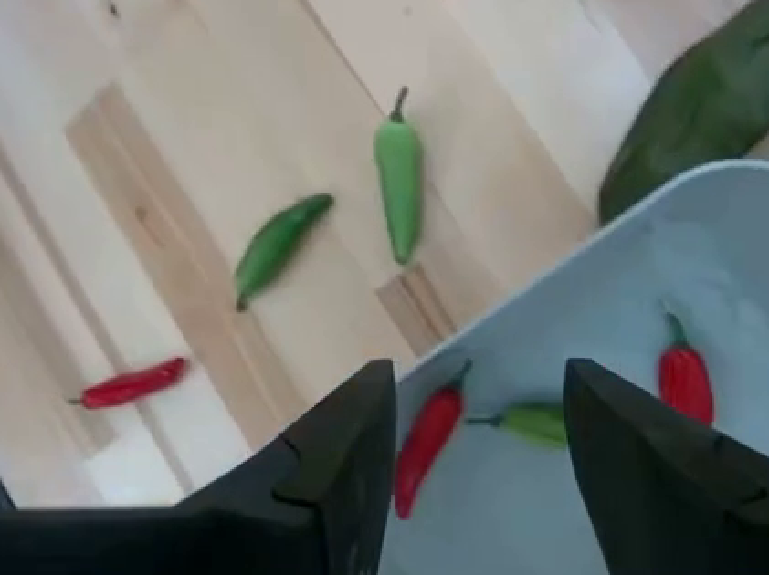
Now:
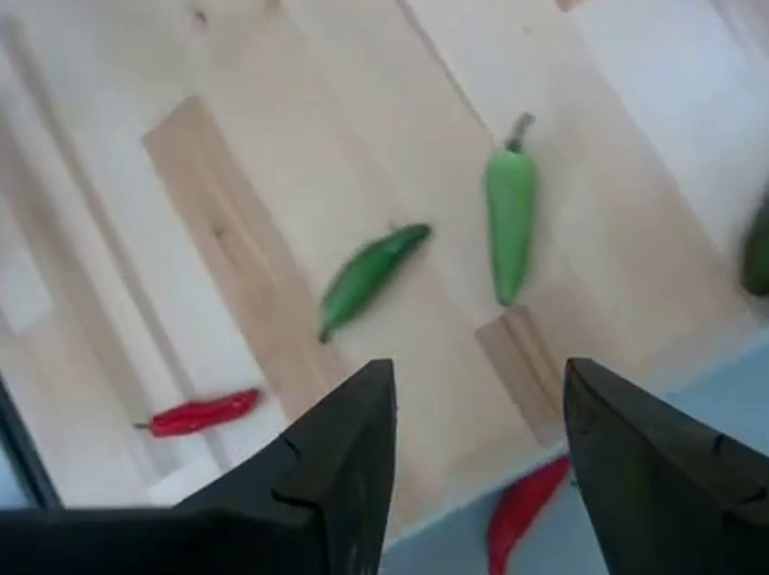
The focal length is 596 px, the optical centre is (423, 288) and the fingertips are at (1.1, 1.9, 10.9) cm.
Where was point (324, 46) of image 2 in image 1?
[227, 34]
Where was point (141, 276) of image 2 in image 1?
[69, 260]
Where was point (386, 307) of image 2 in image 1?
[295, 273]
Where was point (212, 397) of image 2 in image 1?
[141, 367]
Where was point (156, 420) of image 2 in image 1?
[87, 394]
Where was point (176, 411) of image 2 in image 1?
[107, 384]
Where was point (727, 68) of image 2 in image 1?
[583, 42]
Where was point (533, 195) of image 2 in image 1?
[419, 161]
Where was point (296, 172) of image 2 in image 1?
[209, 153]
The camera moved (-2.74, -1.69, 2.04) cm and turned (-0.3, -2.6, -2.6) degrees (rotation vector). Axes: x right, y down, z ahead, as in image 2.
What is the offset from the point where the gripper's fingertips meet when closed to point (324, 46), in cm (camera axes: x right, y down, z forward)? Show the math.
Match in image 1: (227, 34)
Lens distortion: small
Corrected for the turn = (227, 34) rotated by (0.3, 2.6, 2.6) degrees = (268, 26)
Shift in x = 268 - 324 = -56 px
Pixels from centre = 268 - 423 = -155 px
Depth = (focal length * move right - pixels from centre * move ahead) / shift = (596 * (-2.74) - (-155) * 2.04) / (-56) = (-1633.04 - (-316.2)) / (-56) = -1316.84 / (-56) = 23.5 cm
Right of the camera = (x - centre x) * depth / focal length = (324 - 423) * 23.5 / 596 = -3.9 cm
Down from the camera = (y - centre y) * depth / focal length = (46 - 288) * 23.5 / 596 = -9.5 cm
Offset = (right, down, depth) - fingertips = (-3.9, -9.5, 23.5) - (1.1, 1.9, 10.9) = (-5.0, -11.4, 12.6) cm
Would the fingertips close on that exact spot? no
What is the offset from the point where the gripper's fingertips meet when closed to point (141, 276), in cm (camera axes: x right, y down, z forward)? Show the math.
Match in image 1: (69, 260)
Lens distortion: small
Corrected for the turn = (69, 260) rotated by (0.3, 2.6, 2.6) degrees = (106, 243)
Shift in x = 106 - 141 = -35 px
Pixels from centre = 106 - 423 = -317 px
Depth = (focal length * move right - pixels from centre * move ahead) / shift = (596 * (-2.74) - (-317) * 2.04) / (-35) = (-1633.04 - (-646.68)) / (-35) = -986.36 / (-35) = 28.2 cm
Right of the camera = (x - centre x) * depth / focal length = (141 - 423) * 28.2 / 596 = -13.3 cm
Down from the camera = (y - centre y) * depth / focal length = (276 - 288) * 28.2 / 596 = -0.6 cm
Offset = (right, down, depth) - fingertips = (-13.3, -0.6, 28.2) - (1.1, 1.9, 10.9) = (-14.4, -2.5, 17.3) cm
Would the fingertips close on that exact spot? no
